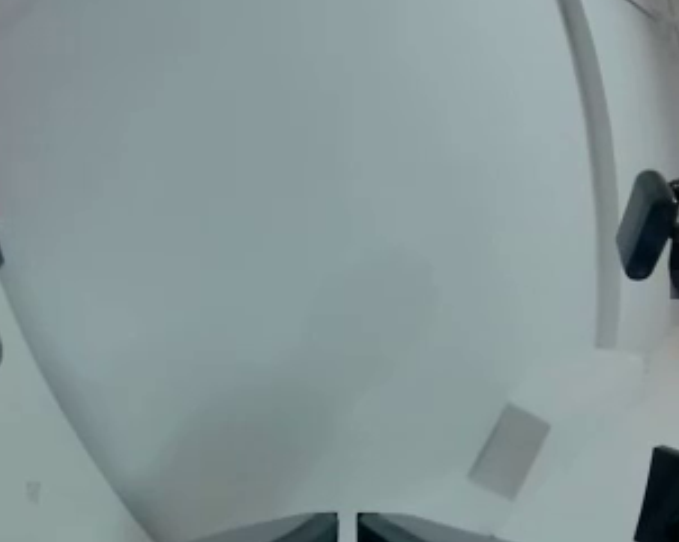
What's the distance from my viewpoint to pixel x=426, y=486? Depth: 72.0 cm.
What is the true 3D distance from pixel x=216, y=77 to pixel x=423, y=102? 39.8 cm
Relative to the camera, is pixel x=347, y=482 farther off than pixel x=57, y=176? Yep.
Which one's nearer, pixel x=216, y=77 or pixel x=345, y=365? Pixel x=216, y=77 is nearer.
